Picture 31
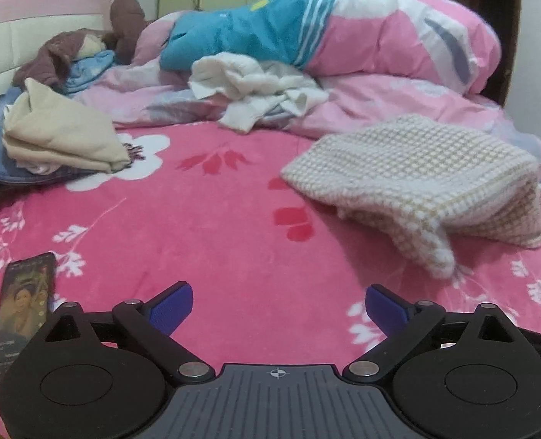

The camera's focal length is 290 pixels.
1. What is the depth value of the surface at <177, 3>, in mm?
The depth is 1570 mm.
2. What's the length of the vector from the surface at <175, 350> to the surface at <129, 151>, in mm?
Around 507 mm, point to point.
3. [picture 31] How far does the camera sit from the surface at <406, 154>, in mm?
The camera is 333 mm from the surface at <406, 154>.
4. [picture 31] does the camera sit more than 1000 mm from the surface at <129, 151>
No
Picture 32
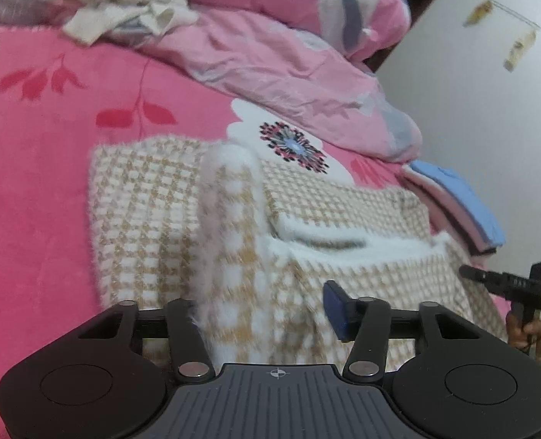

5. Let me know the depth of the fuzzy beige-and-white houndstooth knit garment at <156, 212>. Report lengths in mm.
186 mm, roughly.
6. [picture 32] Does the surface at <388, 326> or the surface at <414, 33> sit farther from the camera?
The more distant is the surface at <414, 33>.
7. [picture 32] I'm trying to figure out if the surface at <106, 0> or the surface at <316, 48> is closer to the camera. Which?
The surface at <106, 0> is closer.
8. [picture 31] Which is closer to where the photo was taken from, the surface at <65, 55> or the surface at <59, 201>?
It looks like the surface at <59, 201> is nearer.
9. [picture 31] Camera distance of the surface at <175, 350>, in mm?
I'd say 70 mm.
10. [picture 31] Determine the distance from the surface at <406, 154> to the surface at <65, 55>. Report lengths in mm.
About 985 mm.
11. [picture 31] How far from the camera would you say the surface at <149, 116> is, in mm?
Its depth is about 581 mm.
